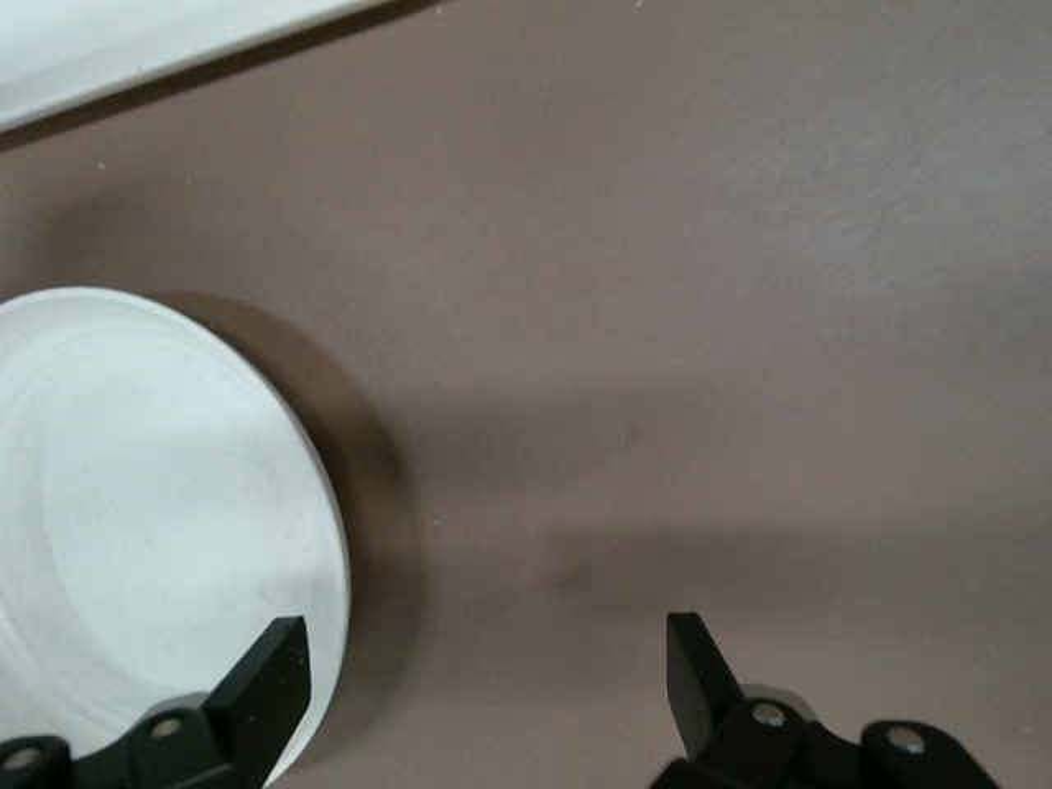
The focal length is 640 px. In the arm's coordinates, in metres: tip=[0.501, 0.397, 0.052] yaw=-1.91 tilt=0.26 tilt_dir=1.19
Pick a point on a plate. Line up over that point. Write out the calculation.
Plate: at (170, 516)
Spot straight below the gripper: (536, 558)
Offset right in the picture: about -0.143 m
Offset up in the picture: about 0.008 m
Picture right, in the arm's axes = (cos(yaw), sin(yaw)) = (cos(-1.91), sin(-1.91)) = (-0.333, -0.943)
Picture up, in the arm's axes = (-sin(yaw), cos(yaw)) = (0.943, -0.333)
Move = offset right * picture right + offset up * picture up = -0.143 * (-0.333, -0.943) + 0.008 * (0.943, -0.333) = (0.055, 0.132) m
New position = tip + move = (0.501, 0.397) + (0.055, 0.132) = (0.556, 0.529) m
Distance to move = sqrt(0.055^2 + 0.132^2) = 0.143 m
Lined up before the move (within 0.02 m)? 0.143 >= 0.02, so no
